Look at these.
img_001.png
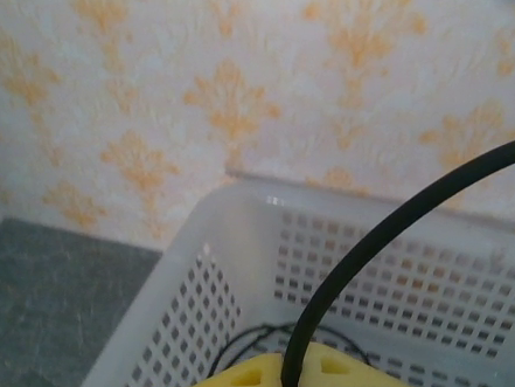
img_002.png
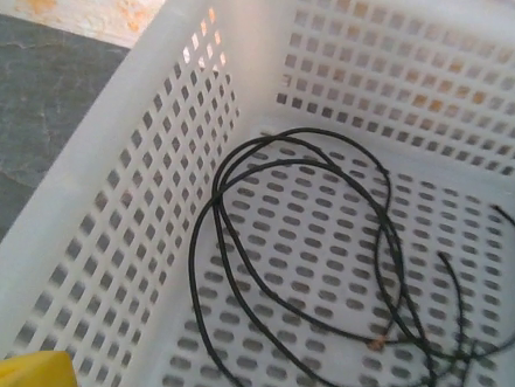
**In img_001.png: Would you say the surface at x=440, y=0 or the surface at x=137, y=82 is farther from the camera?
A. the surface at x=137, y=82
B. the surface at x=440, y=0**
A

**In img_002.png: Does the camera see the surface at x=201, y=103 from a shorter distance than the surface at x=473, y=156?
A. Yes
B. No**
A

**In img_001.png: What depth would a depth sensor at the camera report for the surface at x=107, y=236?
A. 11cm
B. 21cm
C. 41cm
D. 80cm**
C

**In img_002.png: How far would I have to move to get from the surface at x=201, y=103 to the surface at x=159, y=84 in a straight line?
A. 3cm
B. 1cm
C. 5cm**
C

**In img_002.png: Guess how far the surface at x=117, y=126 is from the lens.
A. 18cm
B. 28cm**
A

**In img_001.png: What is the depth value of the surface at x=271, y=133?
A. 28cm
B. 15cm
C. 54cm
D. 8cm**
A

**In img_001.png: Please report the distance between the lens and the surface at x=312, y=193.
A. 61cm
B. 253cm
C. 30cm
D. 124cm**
C

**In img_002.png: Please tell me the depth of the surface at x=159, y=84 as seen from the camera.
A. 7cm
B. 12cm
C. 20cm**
C

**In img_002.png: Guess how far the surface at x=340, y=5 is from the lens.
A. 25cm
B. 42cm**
A

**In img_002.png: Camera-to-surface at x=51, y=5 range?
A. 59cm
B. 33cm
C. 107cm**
B

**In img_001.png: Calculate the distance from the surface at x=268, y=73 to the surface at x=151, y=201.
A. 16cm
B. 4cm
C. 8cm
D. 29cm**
A

